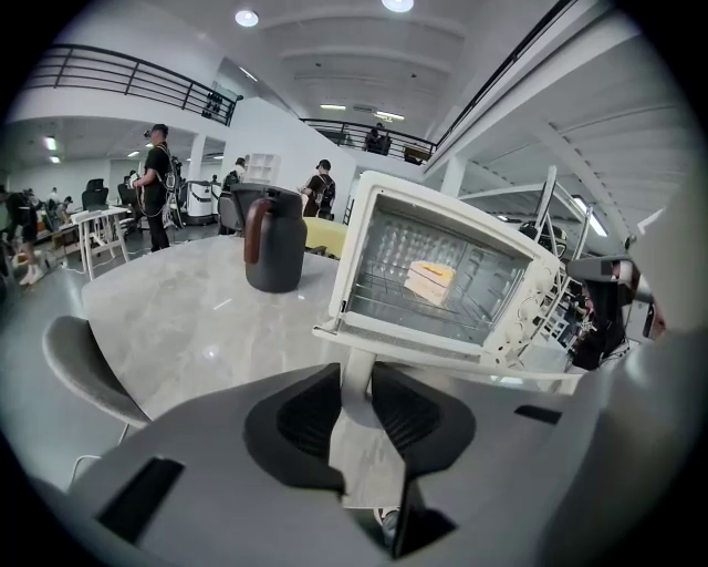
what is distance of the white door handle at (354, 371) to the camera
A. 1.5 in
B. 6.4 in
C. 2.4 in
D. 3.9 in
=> D
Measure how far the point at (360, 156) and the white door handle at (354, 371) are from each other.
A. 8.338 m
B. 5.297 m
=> B
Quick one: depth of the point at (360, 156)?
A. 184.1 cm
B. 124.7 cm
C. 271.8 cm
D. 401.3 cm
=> D
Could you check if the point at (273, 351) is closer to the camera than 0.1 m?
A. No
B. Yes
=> A
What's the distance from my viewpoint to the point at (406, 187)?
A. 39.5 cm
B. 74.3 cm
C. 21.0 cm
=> C
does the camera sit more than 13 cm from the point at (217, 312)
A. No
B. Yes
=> B
